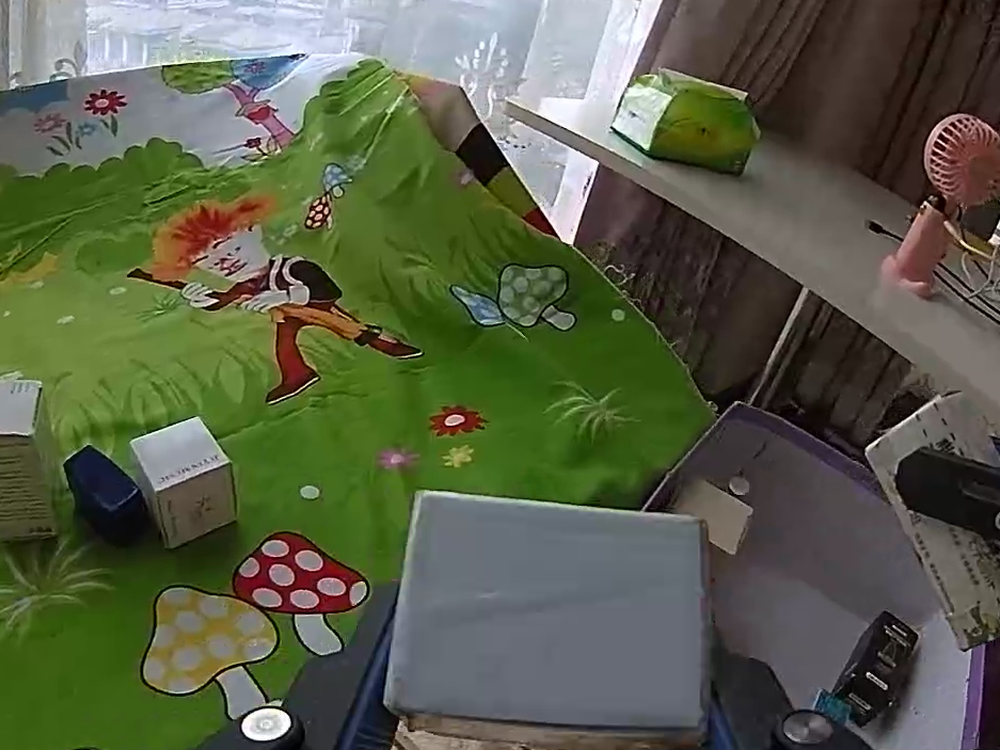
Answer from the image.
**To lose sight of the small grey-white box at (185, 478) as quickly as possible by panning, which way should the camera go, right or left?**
right

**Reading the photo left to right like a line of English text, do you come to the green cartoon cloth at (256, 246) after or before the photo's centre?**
before

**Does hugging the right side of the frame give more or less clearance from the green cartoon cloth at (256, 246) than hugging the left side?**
more

